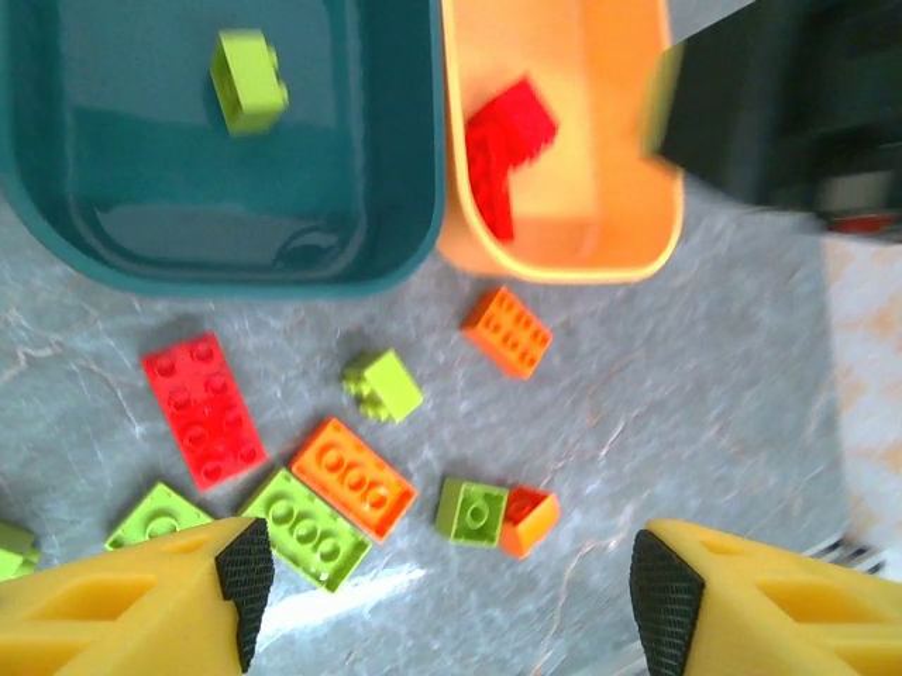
[request] Does the small orange brick at column 533, row 510 sit sideways between the lime green brick at column 320, row 545 and the image's right edge?
[reply] yes
[request] Suppose someone mistakenly exchanged the positions of the small orange brick at column 533, row 510 and the lime green brick at column 320, row 545. Would the lime green brick at column 320, row 545 end up on the left or right of the small orange brick at column 533, row 510 from this camera's view?
[reply] right
